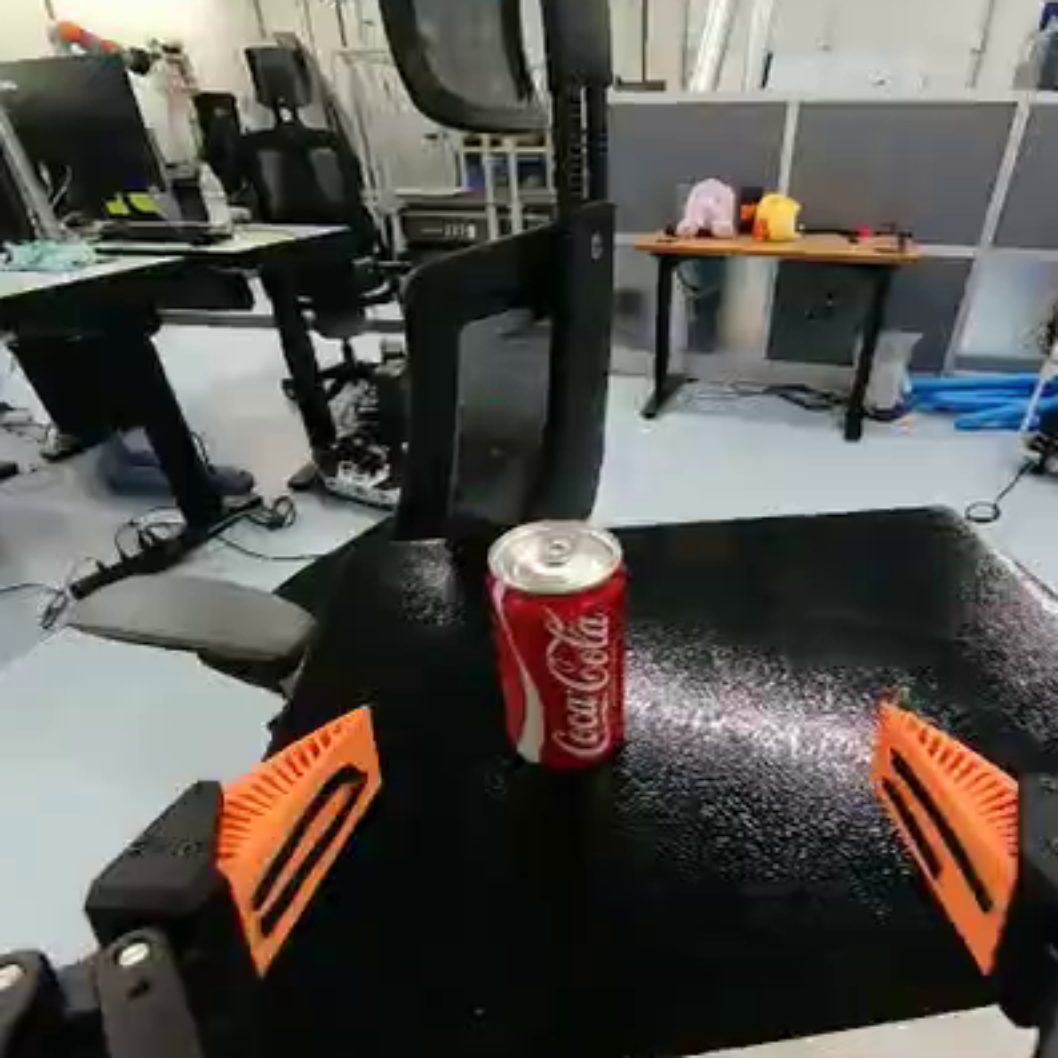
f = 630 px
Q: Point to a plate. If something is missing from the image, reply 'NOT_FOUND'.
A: NOT_FOUND
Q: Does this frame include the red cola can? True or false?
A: true
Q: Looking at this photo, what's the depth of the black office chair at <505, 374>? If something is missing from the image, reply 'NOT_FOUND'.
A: 59.4 cm
